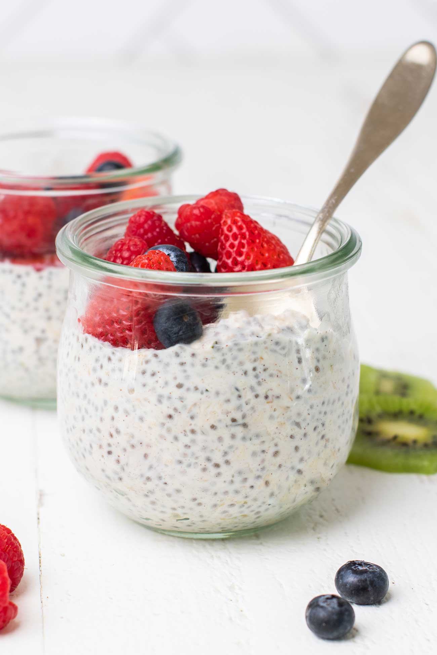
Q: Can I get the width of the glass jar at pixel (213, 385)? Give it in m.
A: about 0.088 m
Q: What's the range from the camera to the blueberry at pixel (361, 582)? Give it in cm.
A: about 35.5 cm
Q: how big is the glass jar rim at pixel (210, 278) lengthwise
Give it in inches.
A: about 3.4 in
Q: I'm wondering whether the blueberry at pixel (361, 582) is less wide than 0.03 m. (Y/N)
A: Y
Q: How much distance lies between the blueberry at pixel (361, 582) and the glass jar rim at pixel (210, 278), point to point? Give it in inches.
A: about 3.7 in
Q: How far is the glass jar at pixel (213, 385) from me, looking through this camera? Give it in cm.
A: about 35.5 cm
